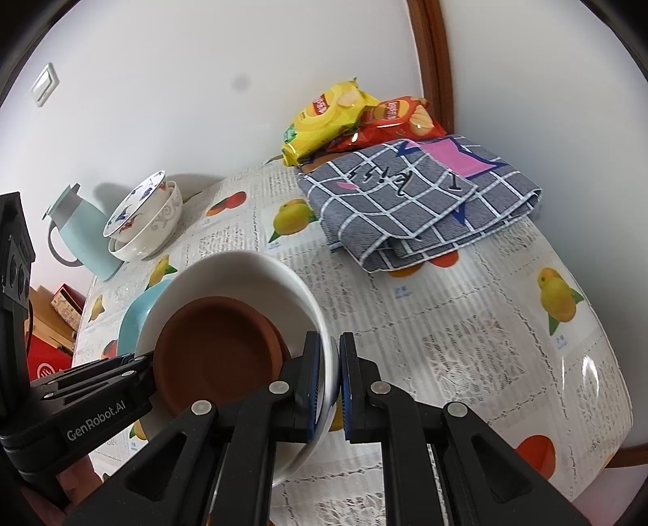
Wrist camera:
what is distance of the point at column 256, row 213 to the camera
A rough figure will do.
36 centimeters.
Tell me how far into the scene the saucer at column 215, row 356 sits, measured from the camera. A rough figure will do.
12 centimeters.
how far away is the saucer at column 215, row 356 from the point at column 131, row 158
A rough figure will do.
55 centimeters.
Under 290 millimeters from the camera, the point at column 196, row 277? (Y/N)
Y.
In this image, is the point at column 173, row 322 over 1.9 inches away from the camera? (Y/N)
Y.
